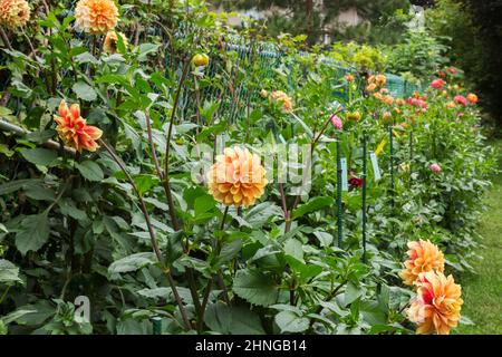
**Am I right that the orange dahlia flower at (x=435, y=304) is wider than 0.2 metres? Reply YES or NO.**
NO

**Find the distance between the orange dahlia flower at (x=435, y=304) and the plant stem at (x=151, y=231). A rough figure will do. Tell me briefly.**
0.6 metres or so.

**In this picture, how far from the camera is the plant stem at (x=151, y=231)? A rough figure will do. Tell me briefly.**
Roughly 2.1 metres from the viewpoint.

